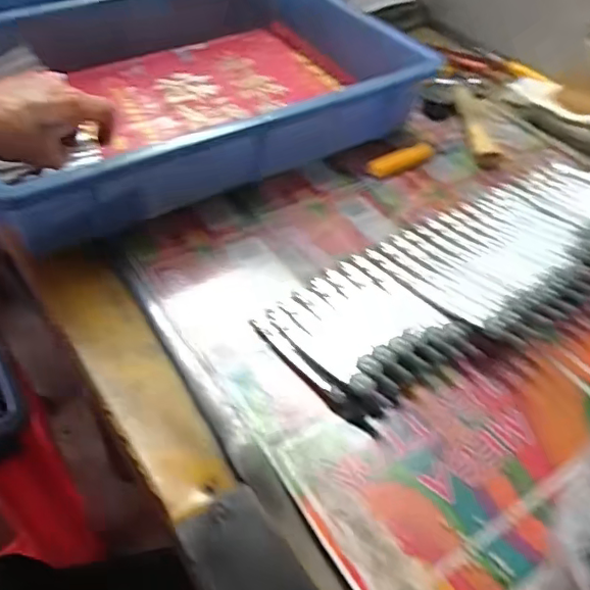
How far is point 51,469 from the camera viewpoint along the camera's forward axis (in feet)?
2.098

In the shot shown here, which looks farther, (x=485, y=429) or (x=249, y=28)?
(x=249, y=28)

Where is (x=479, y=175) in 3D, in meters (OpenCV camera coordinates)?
(0.182, -0.119, 0.600)

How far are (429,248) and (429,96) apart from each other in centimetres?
23.2

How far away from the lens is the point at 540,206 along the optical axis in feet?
1.789

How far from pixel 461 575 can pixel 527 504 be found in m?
0.064

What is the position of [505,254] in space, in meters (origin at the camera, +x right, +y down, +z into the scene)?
(0.170, -0.033, 0.493)

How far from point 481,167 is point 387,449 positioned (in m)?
0.335

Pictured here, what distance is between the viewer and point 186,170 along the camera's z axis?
0.465m

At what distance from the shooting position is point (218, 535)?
330mm

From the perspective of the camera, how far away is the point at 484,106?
67.6 cm

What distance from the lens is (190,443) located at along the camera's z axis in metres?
0.371

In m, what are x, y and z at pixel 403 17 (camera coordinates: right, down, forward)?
(0.143, -0.365, 0.787)

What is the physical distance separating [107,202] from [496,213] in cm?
33.2

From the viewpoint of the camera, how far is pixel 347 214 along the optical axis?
54.1 centimetres

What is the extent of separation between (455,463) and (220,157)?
287mm

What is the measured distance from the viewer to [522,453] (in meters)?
0.398

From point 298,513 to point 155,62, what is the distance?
20.67 inches

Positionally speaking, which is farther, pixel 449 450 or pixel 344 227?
pixel 344 227

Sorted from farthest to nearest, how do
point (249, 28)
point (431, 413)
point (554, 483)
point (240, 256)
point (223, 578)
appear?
point (249, 28)
point (240, 256)
point (431, 413)
point (554, 483)
point (223, 578)

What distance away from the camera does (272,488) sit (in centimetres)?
35.3

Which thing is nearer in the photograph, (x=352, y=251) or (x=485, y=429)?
(x=485, y=429)

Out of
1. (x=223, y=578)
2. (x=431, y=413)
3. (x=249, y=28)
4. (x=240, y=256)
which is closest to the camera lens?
(x=223, y=578)
